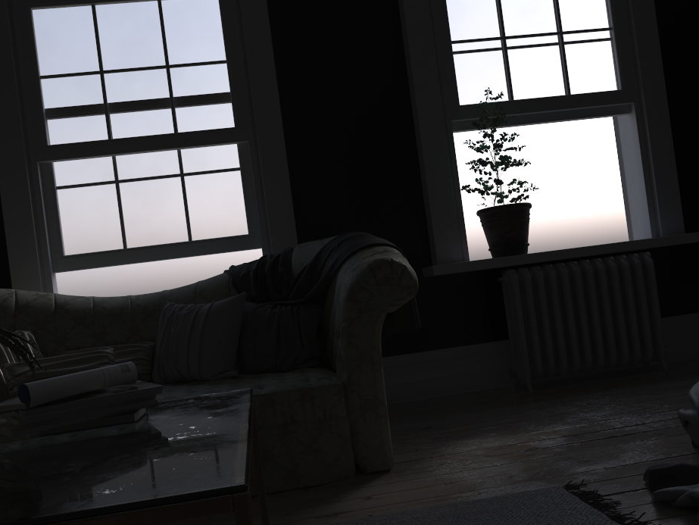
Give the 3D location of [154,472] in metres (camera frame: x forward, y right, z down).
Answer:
(1.07, -0.32, 0.34)

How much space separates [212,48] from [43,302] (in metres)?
2.01

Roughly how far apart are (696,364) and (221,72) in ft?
12.6

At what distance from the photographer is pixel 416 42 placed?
15.4 ft

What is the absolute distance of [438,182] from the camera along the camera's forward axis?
183 inches

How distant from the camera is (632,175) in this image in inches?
204

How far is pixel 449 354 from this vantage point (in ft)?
15.5

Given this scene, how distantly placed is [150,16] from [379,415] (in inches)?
124

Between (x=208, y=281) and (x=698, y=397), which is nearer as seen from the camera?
(x=698, y=397)

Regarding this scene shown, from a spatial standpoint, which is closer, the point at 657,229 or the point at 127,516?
the point at 127,516

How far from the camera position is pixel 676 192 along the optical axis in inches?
192

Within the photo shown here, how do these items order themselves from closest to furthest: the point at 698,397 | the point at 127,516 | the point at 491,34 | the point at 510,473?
the point at 127,516 < the point at 698,397 < the point at 510,473 < the point at 491,34

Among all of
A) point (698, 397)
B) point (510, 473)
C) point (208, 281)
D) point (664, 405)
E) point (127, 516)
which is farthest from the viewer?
point (208, 281)

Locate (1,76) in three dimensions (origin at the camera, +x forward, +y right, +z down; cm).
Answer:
(430, -222, -119)

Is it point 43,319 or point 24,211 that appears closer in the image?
point 43,319

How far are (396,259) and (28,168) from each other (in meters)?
2.69

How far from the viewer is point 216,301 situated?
151 inches

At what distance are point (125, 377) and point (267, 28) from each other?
11.2 feet

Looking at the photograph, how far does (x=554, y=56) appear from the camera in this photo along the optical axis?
4.88 meters

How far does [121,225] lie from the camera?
4438 millimetres

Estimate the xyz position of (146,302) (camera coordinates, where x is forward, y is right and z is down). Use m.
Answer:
(3.88, -1.18, 0.23)

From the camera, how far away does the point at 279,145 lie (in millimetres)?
4514

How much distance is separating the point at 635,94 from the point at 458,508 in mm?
3708
